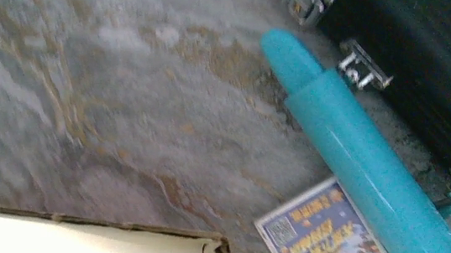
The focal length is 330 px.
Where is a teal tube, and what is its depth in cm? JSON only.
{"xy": [398, 210], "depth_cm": 17.2}
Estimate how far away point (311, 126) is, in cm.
18.0
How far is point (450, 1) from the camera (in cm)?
14.6
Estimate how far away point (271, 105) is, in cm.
21.8
